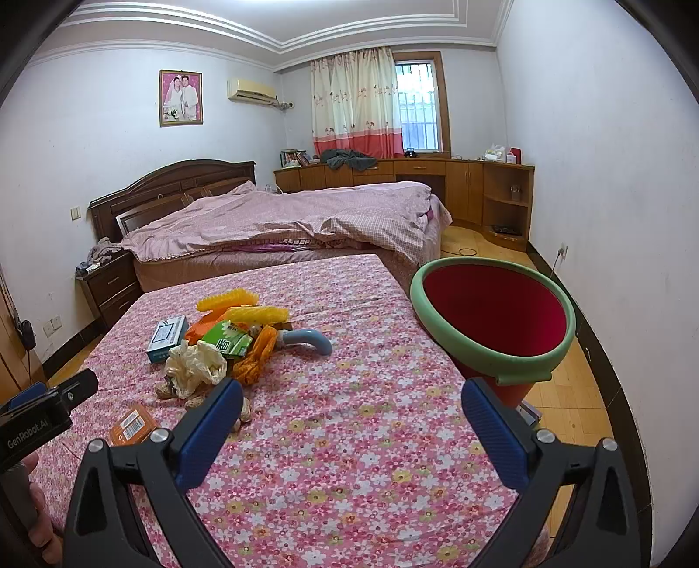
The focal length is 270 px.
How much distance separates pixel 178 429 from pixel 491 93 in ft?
12.483

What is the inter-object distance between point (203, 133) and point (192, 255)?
1925mm

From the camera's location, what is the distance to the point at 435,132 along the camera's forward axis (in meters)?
2.880

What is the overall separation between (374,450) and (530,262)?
2.302 m

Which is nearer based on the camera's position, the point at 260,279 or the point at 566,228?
the point at 260,279

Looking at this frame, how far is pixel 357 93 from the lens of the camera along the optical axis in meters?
2.705

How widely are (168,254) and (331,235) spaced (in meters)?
1.045

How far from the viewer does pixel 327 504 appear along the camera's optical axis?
0.144 meters

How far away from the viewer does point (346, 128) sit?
3040 millimetres

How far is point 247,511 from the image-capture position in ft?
0.446

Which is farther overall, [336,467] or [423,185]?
[423,185]

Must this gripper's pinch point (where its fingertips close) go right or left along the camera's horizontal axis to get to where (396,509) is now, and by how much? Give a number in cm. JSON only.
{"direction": "right", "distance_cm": 2.9}

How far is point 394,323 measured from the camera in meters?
0.326

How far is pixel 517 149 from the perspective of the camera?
6.439 feet

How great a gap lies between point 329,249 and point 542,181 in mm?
1852

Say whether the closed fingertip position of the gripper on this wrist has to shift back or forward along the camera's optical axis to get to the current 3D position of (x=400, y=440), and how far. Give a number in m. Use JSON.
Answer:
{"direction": "forward", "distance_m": 0.055}

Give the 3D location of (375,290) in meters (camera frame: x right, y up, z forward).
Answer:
(0.038, 0.021, 0.406)

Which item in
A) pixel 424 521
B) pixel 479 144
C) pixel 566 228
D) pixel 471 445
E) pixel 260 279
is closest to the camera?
pixel 424 521

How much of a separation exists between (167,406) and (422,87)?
393.0cm

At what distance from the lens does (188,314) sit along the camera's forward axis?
402 mm

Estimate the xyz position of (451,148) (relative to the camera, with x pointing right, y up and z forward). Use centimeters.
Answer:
(126.6, 195.3, 278.9)

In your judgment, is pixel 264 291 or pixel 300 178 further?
pixel 300 178

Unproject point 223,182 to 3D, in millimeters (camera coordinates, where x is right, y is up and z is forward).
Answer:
(-1353, 1297, 2425)

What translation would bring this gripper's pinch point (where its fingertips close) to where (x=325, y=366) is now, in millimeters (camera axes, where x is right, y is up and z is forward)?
(-26, -28, 141)

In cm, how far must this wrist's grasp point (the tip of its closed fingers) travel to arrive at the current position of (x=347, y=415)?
10.2

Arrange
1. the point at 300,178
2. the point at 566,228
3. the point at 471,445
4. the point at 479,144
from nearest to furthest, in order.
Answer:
the point at 471,445
the point at 566,228
the point at 479,144
the point at 300,178

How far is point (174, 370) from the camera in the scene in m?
0.234
